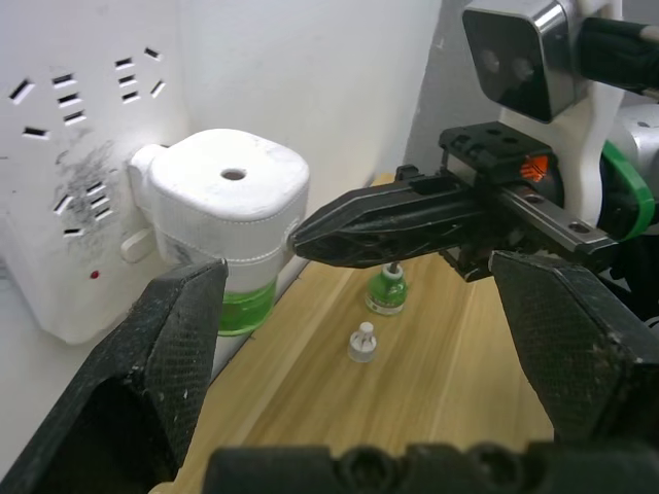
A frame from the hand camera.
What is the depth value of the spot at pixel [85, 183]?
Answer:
151 mm
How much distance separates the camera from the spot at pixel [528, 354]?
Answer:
89 mm
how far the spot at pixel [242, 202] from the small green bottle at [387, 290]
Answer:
308 mm
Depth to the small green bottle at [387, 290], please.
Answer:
421 mm
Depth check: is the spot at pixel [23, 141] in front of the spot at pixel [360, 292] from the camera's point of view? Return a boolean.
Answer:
true
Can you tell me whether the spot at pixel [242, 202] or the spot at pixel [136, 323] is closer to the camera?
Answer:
the spot at pixel [136, 323]
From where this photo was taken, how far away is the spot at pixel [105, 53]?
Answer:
138 mm
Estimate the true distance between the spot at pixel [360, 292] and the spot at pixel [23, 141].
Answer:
365 mm
